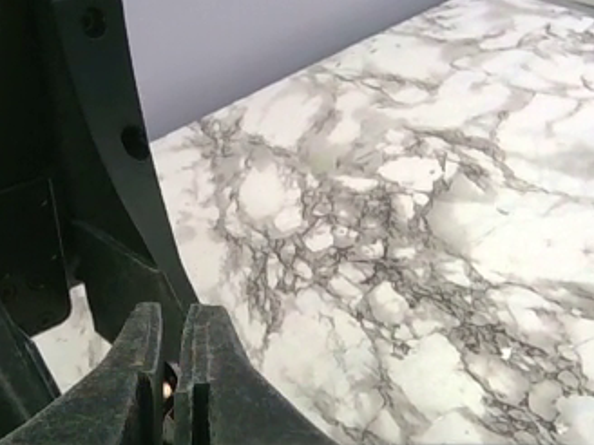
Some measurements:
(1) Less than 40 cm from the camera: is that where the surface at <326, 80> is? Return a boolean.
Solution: False
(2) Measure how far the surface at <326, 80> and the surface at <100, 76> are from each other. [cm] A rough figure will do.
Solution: 59 cm.
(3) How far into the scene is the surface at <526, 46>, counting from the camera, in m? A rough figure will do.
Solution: 0.68 m.
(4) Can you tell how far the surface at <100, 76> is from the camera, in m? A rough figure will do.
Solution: 0.18 m.
